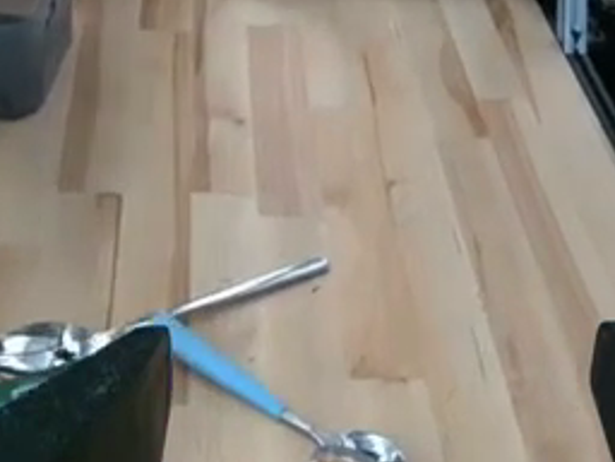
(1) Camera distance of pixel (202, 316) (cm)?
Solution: Looks like 44.8 cm.
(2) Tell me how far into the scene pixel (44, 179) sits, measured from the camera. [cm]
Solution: About 50.6 cm from the camera.
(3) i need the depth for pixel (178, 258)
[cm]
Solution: Close to 47.2 cm.
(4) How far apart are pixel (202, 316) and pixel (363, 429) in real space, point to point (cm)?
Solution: About 11.2 cm, straight-line.
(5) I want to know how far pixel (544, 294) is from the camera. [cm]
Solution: Close to 48.1 cm.
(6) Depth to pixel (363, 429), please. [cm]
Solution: 40.9 cm, roughly.
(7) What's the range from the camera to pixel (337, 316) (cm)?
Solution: Roughly 45.6 cm from the viewpoint.
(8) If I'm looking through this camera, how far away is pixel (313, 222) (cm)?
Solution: Roughly 50.3 cm.
